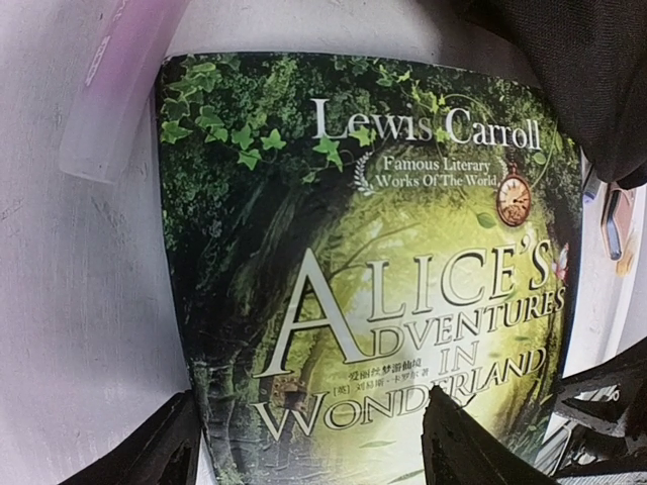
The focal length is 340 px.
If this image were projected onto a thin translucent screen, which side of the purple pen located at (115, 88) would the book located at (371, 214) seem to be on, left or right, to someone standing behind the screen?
left
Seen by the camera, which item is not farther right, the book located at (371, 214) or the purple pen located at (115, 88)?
the purple pen
